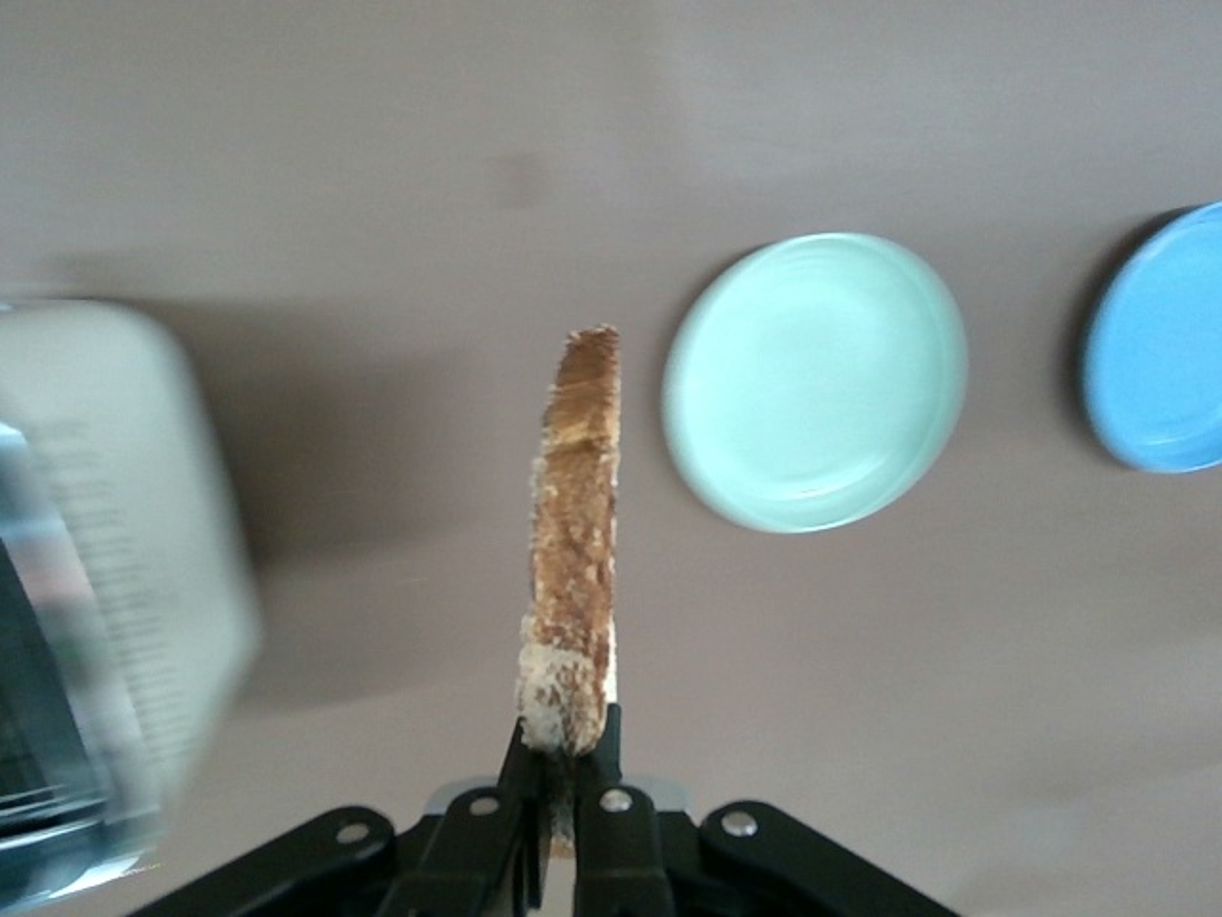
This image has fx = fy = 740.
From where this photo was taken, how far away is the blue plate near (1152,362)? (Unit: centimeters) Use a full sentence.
The blue plate near (1152,362) has a depth from the camera of 54.1 centimeters.
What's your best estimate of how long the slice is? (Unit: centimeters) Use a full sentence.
In real life, the slice is about 8.4 centimeters long.
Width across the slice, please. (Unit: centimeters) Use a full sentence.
The true width of the slice is 1.4 centimeters.
